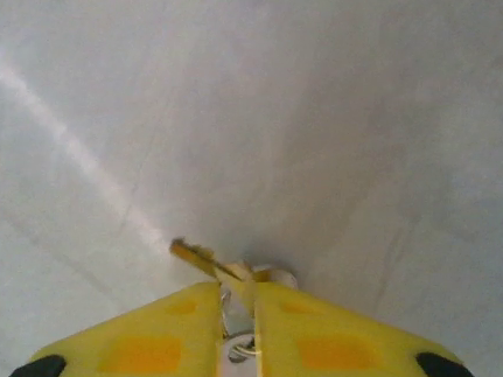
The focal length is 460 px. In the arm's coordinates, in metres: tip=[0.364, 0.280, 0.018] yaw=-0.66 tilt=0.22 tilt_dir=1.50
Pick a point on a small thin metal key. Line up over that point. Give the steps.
Small thin metal key: at (198, 257)
Spot straight below the gripper: (239, 301)
Offset right in the picture ≈ -0.009 m
Offset up in the picture ≈ 0.008 m
Picture right, in the arm's axes = (cos(yaw), sin(yaw)) = (cos(-0.66), sin(-0.66)) = (0.790, -0.613)
Picture up, in the arm's axes = (-sin(yaw), cos(yaw)) = (0.613, 0.790)
Move = offset right * picture right + offset up * picture up = -0.009 * (0.790, -0.613) + 0.008 * (0.613, 0.790) = (-0.002, 0.012) m
Target = tip + move = (0.364, 0.280) + (-0.002, 0.012) = (0.362, 0.292) m
Length of the move = sqrt((-0.002)^2 + 0.012^2) = 0.012 m
Lined up before moving (within 0.02 m)? 0.012 < 0.02, so yes
